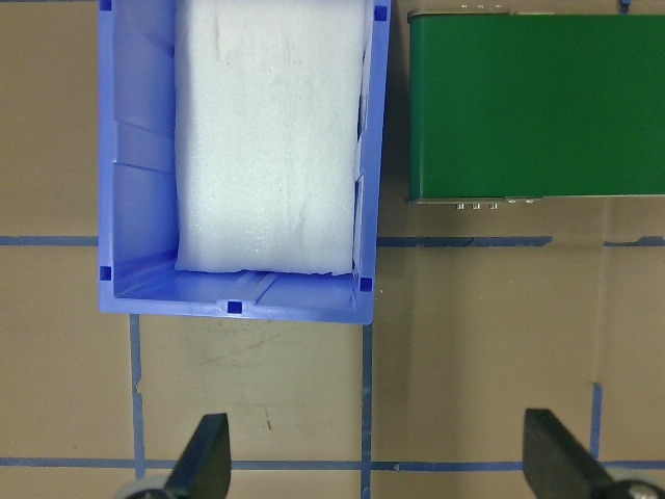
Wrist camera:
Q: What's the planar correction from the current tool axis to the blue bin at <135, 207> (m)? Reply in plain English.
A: To center the blue bin at <135, 207> on the tool axis, the gripper moves 0.172 m to the left and 0.067 m up.
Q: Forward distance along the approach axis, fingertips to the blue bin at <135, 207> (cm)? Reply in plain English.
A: Counting only the direction the gripper points, the blue bin at <135, 207> is ahead of the jaw tips by 22.8 cm.
